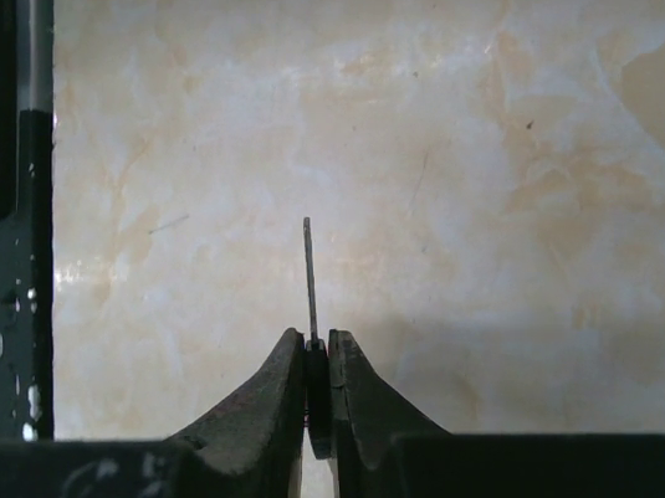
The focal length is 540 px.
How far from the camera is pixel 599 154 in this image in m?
0.18

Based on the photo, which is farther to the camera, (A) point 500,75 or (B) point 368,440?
(A) point 500,75

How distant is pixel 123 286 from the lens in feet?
0.75

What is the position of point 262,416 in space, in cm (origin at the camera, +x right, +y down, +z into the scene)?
(-1.1, 2.7, 8.5)

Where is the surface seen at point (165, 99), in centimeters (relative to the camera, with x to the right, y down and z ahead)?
(-6.9, -6.2, 22.4)

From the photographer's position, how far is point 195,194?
0.719ft

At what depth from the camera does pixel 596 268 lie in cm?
17.6

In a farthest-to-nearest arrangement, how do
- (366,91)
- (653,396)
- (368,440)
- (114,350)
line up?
(114,350) > (366,91) > (653,396) > (368,440)

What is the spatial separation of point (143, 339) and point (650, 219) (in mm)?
195

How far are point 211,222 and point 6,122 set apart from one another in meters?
0.11

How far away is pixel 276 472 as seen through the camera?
0.271 feet

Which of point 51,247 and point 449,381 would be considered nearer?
point 449,381

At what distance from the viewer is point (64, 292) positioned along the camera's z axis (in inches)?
9.28

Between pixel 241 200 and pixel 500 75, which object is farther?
pixel 241 200

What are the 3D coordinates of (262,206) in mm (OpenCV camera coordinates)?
(-27, -16, 211)

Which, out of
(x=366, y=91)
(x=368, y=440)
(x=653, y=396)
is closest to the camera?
(x=368, y=440)

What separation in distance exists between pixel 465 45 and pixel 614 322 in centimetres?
10.7

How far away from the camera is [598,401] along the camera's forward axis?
0.572 ft

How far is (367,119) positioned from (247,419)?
14.0 cm

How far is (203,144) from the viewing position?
0.718ft

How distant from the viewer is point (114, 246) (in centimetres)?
22.9

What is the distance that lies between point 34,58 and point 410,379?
0.22m

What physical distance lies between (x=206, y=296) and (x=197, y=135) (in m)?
0.07
